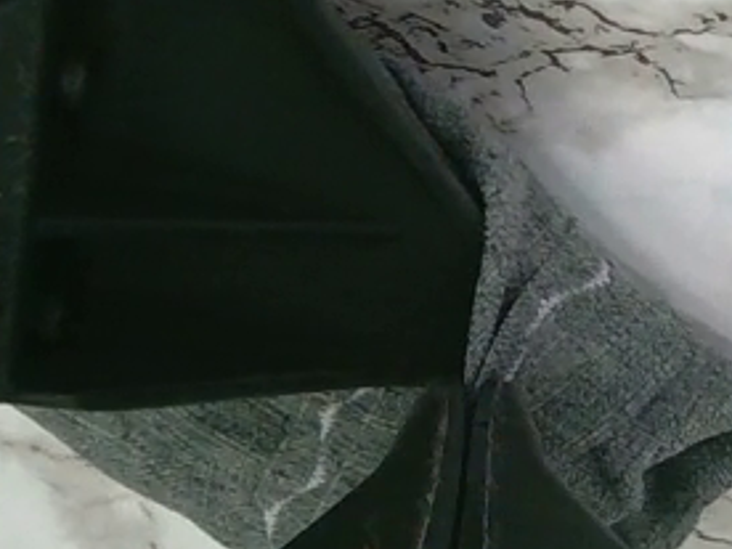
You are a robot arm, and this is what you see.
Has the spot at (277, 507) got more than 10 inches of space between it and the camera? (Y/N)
N
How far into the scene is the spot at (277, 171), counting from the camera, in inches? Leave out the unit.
5
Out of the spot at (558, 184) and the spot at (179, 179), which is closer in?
spot at (179, 179)
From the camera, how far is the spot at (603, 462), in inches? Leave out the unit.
7
